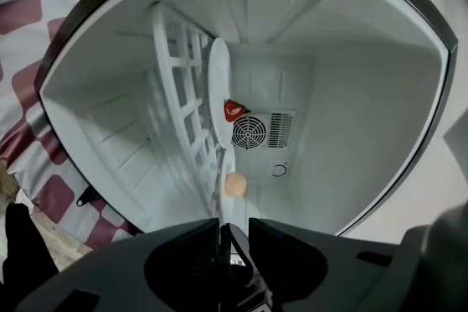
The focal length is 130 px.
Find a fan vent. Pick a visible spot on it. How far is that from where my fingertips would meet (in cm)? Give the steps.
Where the fingertips would meet: at (244, 217), depth ≈ 11.0 cm
Fan vent: at (249, 132), depth ≈ 27.4 cm
Ahead = object depth - fingertip depth = 27.4 - 11.0 = 16.4 cm
Right of the fingertips ≈ 2.0 cm
Down from the fingertips ≈ -11.3 cm
Total distance = sqrt(ahead^2 + right^2 + down^2) = sqrt(16.4^2 + 2.0^2 + (-11.3)^2) = 20.0 cm
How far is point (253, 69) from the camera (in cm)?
20.6
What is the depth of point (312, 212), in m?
0.22
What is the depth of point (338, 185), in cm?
15.4
